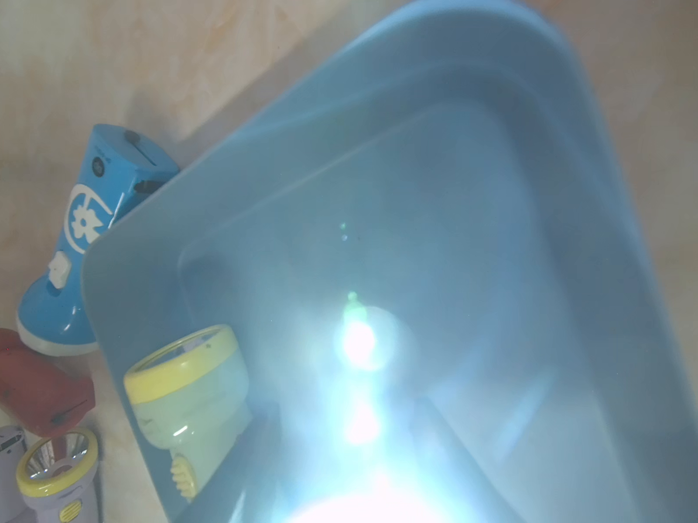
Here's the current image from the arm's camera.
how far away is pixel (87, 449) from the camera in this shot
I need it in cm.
Approximately 24.3 cm
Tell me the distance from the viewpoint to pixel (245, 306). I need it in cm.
Approximately 15.3 cm
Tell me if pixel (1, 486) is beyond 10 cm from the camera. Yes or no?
Yes
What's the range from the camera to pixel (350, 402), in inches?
Approximately 5.4 in
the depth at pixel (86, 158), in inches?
Approximately 5.4 in
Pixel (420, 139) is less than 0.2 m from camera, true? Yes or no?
Yes
